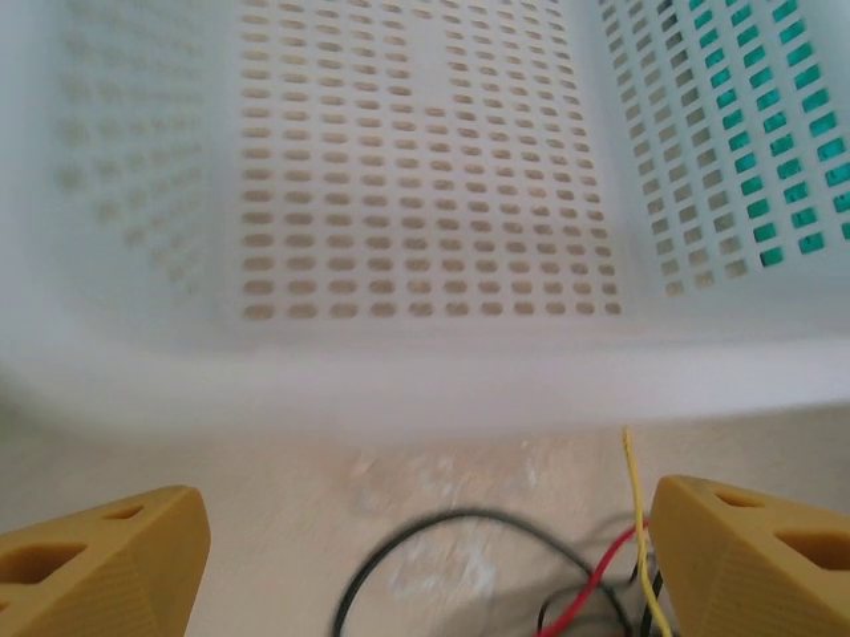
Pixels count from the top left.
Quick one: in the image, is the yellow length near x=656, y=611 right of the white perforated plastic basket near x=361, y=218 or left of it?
right
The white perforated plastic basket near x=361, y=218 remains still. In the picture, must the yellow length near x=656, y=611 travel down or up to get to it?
up
